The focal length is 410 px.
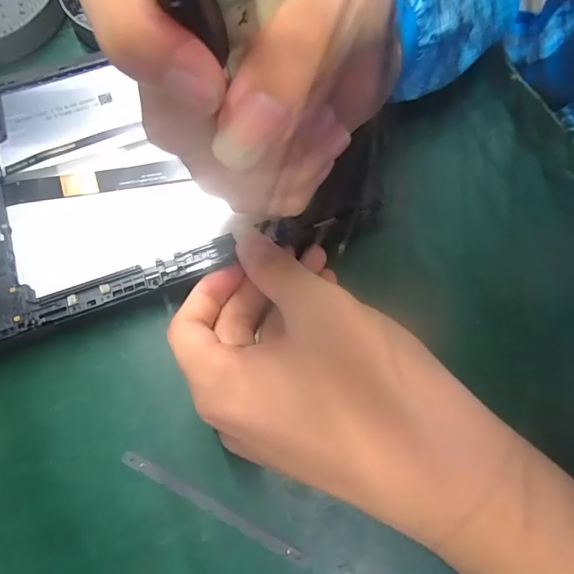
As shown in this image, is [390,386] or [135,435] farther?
[135,435]

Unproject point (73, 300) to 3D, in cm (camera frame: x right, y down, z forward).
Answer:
(-10.2, 0.6, 19.2)

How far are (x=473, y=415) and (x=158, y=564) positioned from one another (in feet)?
0.495

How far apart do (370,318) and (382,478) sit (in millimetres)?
51

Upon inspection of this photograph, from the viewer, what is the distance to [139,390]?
0.682 ft

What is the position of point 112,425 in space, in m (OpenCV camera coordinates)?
(-0.085, 0.066, 0.202)

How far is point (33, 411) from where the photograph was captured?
20.2cm

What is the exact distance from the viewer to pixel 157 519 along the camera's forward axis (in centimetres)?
19.1

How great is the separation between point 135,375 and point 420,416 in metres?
0.144

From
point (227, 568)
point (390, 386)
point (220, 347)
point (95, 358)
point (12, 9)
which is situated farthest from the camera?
point (12, 9)

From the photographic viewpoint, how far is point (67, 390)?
0.676ft

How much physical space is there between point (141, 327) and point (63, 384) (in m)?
0.046

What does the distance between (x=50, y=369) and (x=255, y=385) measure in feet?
0.408

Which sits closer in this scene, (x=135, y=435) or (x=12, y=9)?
(x=135, y=435)

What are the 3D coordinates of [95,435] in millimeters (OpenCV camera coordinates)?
(-92, 71, 200)

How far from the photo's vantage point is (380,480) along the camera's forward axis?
0.428ft

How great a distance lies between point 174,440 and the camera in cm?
20.0

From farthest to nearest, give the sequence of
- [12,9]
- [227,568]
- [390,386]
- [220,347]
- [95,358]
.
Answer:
[12,9], [95,358], [227,568], [220,347], [390,386]

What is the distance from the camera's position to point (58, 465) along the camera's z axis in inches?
7.72

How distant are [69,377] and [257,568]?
0.410ft

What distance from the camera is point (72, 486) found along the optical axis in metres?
0.194

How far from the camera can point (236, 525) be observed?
0.626ft

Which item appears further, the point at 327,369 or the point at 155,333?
the point at 155,333
